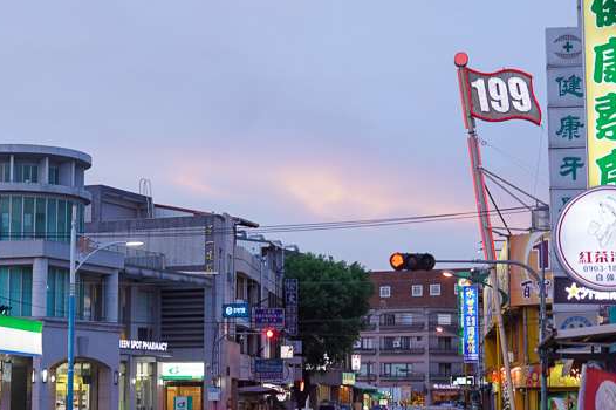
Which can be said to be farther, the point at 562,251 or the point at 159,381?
the point at 159,381

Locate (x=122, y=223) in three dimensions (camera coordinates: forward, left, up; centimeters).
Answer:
(7361, 1172, -115)

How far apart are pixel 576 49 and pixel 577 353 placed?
8418 mm

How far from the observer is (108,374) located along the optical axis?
56.3 meters

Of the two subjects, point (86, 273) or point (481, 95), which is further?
point (86, 273)

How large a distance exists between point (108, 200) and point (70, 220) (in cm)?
1789

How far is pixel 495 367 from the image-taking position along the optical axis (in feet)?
227

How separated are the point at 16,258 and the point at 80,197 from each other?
25.6 ft

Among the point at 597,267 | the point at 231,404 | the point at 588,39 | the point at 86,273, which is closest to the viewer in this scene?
the point at 597,267

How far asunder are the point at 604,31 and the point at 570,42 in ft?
32.1

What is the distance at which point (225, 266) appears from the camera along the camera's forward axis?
235ft

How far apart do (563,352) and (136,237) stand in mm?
49484

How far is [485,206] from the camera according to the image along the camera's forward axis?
43025 mm

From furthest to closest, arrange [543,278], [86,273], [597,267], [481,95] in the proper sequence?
1. [86,273]
2. [481,95]
3. [543,278]
4. [597,267]

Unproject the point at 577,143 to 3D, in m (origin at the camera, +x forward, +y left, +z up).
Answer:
(29.10, -6.57, 1.50)

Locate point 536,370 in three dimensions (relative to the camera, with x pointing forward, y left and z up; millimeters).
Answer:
(46753, -8985, -6523)

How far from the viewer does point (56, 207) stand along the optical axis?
193 ft

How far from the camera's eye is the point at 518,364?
58.5m

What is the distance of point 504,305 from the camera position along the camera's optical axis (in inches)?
2360

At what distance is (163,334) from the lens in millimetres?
68673

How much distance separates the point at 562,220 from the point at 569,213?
0.13 metres

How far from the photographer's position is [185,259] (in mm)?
71776

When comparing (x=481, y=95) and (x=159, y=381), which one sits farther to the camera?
(x=159, y=381)
